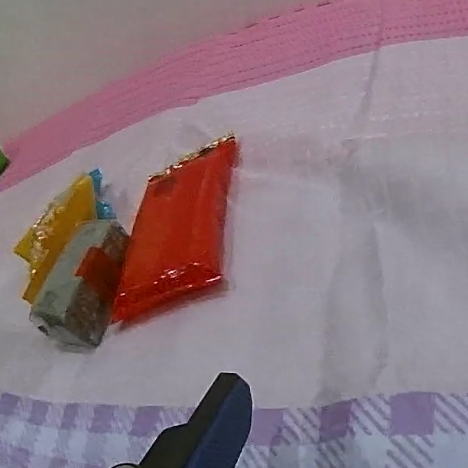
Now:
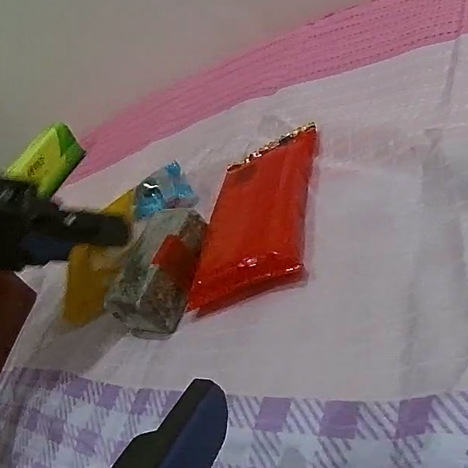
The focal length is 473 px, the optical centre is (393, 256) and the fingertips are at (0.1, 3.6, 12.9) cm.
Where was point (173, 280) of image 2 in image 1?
[96, 292]
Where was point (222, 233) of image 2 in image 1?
[144, 244]
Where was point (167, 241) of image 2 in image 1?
[90, 253]
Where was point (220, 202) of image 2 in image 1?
[141, 213]
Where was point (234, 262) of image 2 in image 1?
[156, 273]
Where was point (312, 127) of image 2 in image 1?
[231, 137]
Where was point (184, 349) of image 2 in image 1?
[110, 362]
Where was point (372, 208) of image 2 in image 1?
[291, 217]
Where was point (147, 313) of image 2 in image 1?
[72, 326]
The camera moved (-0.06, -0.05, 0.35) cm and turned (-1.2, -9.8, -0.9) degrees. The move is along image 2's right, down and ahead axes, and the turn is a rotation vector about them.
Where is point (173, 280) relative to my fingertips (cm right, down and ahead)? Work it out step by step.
Same point in image 1: (96, 292)
Lens distortion: too large to triangulate
Estimated depth ~ 20.3 cm
Right of the camera ~ -10.3 cm
Down from the camera ~ 1.1 cm
Offset = (right, down, depth) - fingertips = (-10.3, 1.1, 20.3) - (0.1, 3.6, 12.9) = (-10.4, -2.5, 7.4) cm
Between the fingers? no
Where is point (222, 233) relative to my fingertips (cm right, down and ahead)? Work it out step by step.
Same point in image 1: (144, 244)
Lens distortion: too large to triangulate
Estimated depth ~ 21.6 cm
Right of the camera ~ -8.2 cm
Down from the camera ~ -1.1 cm
Offset = (right, down, depth) - fingertips = (-8.2, -1.1, 21.6) - (0.1, 3.6, 12.9) = (-8.3, -4.7, 8.7) cm
Between the fingers? no
